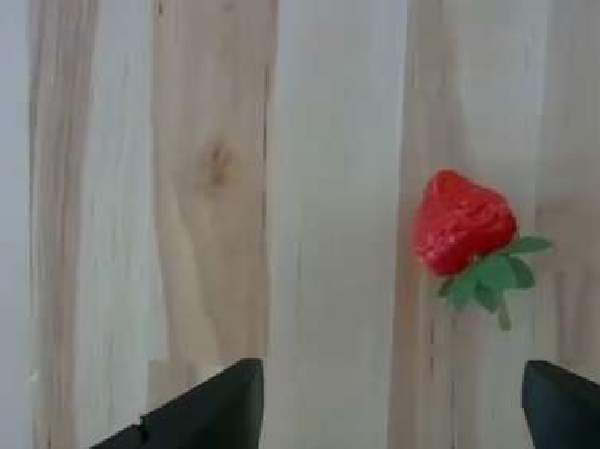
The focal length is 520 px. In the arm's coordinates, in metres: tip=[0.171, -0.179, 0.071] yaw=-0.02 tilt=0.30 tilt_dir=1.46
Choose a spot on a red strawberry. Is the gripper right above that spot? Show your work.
Red strawberry: at (467, 226)
Spot straight below the gripper: (371, 333)
Error right in the image: about 0.027 m
Error up in the image: about 0.037 m
Image right, in the arm's axes = (cos(yaw), sin(yaw)) = (cos(-0.02), sin(-0.02)) = (1.000, -0.020)
Image up, in the arm's axes = (-sin(yaw), cos(yaw)) = (0.020, 1.000)
Move = error right * image right + error up * image up = 0.027 * (1.000, -0.020) + 0.037 * (0.020, 1.000) = (0.028, 0.036) m
Target = tip + move = (0.171, -0.179) + (0.028, 0.036) = (0.199, -0.143) m
Length of the move = sqrt(0.028^2 + 0.036^2) = 0.046 m
Lined up (within 0.02 m)? 0.046 >= 0.02, so no
